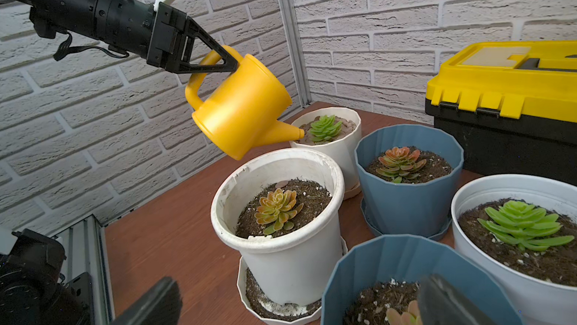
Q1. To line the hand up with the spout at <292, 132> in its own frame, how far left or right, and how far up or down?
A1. The in-plane displacement from the gripper axis to the spout at <292, 132> amounts to 0.017 m left and 0.067 m down.

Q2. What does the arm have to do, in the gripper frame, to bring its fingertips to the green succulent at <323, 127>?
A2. It's 0.038 m right, 0.084 m down and 0.361 m forward.

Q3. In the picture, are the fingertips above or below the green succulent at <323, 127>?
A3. The fingertips appear below the green succulent at <323, 127> in the picture.

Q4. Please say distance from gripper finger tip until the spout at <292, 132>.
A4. 0.308 m in a straight line.

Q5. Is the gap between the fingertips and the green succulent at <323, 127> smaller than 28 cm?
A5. No

